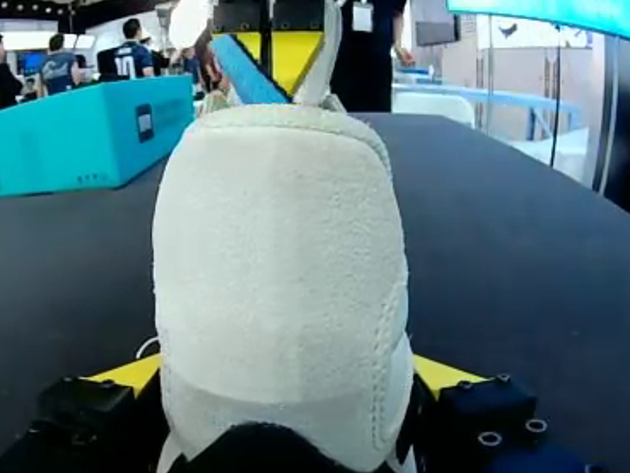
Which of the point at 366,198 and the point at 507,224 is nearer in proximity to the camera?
the point at 366,198

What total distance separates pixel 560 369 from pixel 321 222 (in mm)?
165

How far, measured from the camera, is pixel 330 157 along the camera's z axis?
0.231 feet

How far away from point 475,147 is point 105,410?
2.187 ft

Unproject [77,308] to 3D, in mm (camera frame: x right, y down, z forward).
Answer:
(-154, 49, 197)

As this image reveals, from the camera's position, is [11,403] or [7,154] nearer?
[11,403]

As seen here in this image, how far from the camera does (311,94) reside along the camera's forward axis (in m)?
0.134

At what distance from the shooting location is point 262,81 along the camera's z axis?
11.6cm

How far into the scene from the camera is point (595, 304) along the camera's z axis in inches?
7.42

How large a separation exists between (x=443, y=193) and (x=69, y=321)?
14.52 inches

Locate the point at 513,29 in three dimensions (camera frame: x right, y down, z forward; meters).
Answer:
(2.315, -2.299, 3.173)

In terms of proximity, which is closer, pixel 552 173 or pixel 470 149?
pixel 552 173

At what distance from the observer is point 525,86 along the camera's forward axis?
3.191m

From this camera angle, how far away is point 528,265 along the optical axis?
0.786ft

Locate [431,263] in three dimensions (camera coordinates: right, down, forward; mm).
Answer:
(83, 20, 248)

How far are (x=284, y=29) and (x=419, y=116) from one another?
3.020ft

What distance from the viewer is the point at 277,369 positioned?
6.9 cm

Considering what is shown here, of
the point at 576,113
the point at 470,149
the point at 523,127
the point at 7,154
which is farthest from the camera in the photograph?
the point at 523,127

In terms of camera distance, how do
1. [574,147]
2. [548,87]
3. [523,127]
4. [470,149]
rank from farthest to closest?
[548,87]
[523,127]
[574,147]
[470,149]

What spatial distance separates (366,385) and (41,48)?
794.8 centimetres

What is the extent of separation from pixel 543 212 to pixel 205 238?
37.2 cm

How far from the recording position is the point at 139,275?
0.775ft

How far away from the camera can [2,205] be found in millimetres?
373
